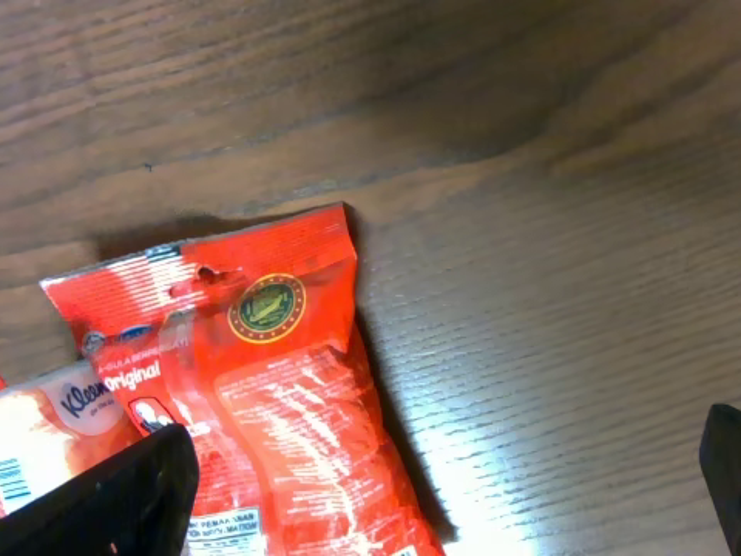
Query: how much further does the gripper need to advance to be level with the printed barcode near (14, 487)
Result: That'd be 4.5 centimeters.
